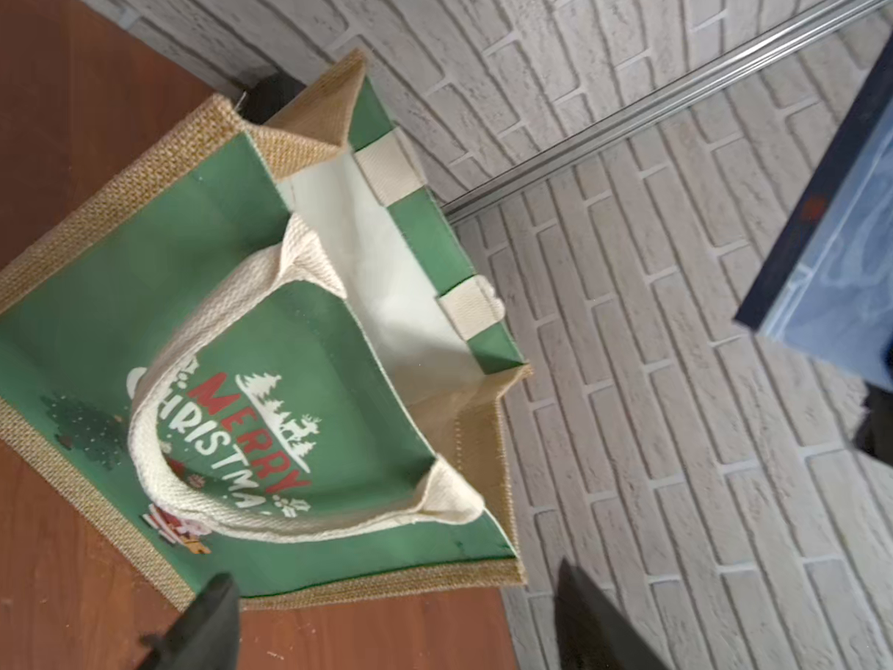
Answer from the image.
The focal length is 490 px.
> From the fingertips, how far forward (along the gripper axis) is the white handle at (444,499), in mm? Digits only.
99
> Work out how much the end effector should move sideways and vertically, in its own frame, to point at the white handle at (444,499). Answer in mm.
right: 19; down: 89
